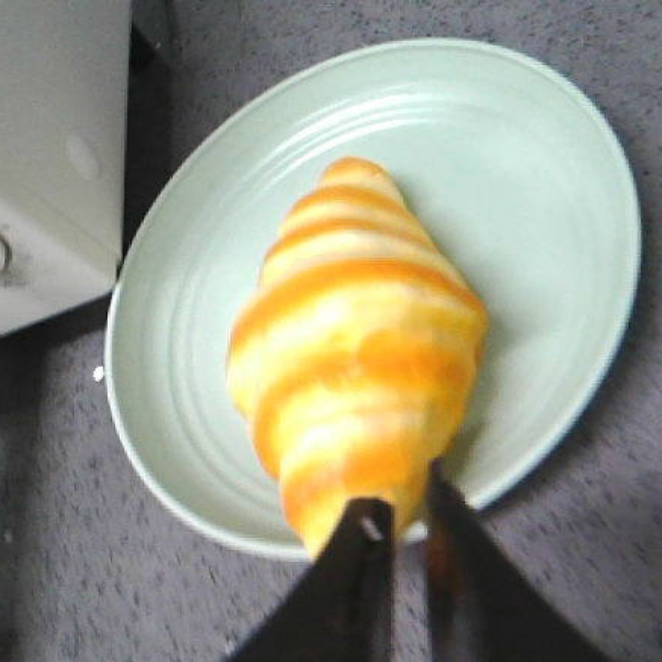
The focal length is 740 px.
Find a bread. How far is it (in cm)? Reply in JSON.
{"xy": [353, 355], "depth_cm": 19.9}
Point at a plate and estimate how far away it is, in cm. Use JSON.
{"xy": [502, 155], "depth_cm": 27.5}
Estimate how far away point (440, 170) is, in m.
0.285
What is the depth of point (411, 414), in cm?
19.8
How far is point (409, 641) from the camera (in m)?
0.221
